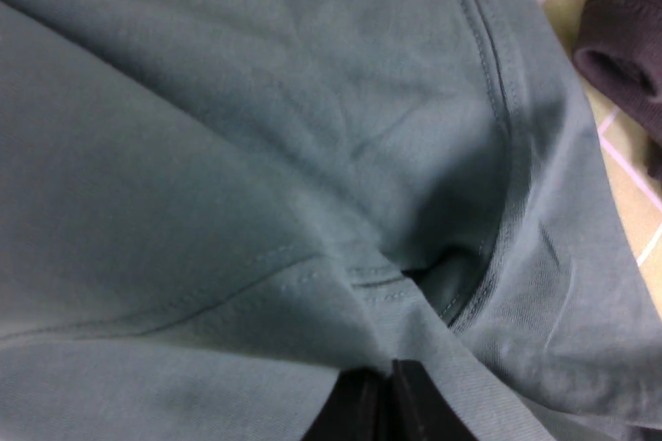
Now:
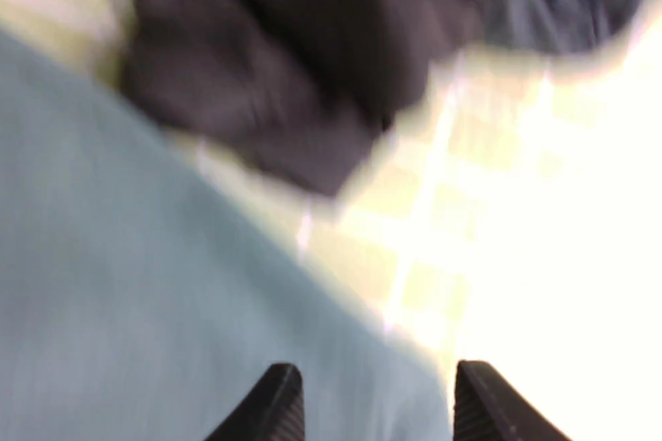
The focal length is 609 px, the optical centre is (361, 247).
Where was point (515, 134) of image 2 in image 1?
out of view
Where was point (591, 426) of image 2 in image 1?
out of view
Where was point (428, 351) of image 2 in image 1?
out of view
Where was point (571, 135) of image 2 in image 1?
out of view
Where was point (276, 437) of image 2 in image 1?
on the gripper
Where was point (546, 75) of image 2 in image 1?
out of view
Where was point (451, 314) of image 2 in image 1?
out of view
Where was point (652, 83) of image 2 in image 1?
out of view
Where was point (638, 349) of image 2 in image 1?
out of view
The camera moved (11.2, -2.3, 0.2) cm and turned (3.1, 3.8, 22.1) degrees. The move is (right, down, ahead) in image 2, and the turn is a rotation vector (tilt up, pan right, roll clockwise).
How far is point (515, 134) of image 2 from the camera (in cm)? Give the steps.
Same point in image 1: out of view, so can't triangulate
Depth ≈ 28.6 cm
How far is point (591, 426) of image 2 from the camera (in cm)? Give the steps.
Same point in image 1: out of view, so can't triangulate
Depth ≈ 29.5 cm
